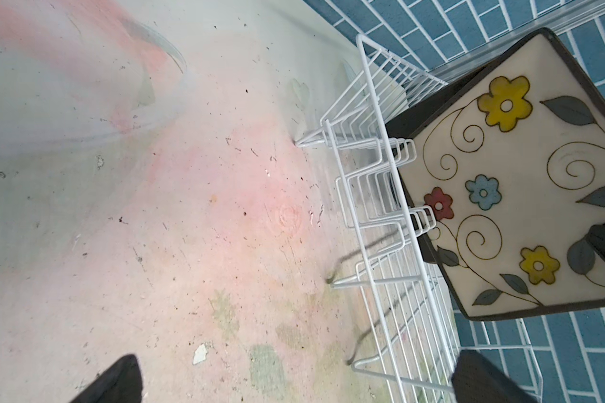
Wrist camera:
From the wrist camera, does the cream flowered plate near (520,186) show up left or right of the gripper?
right
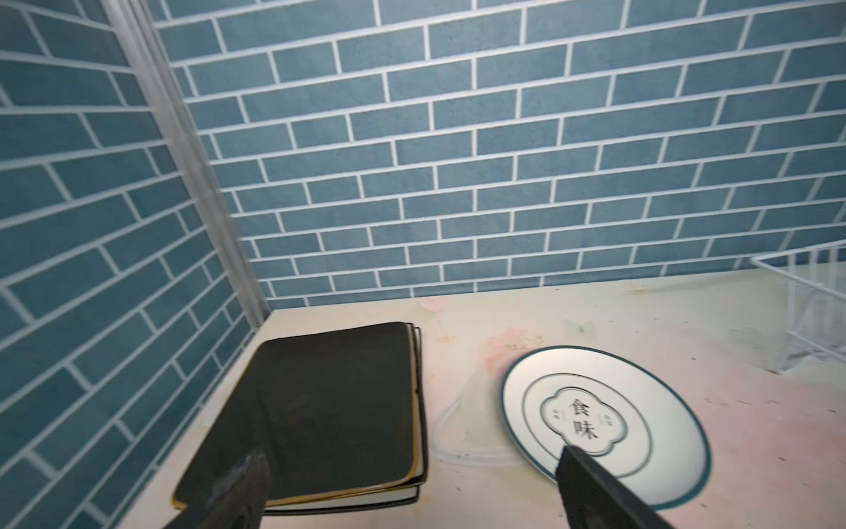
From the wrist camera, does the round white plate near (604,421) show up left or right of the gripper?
right
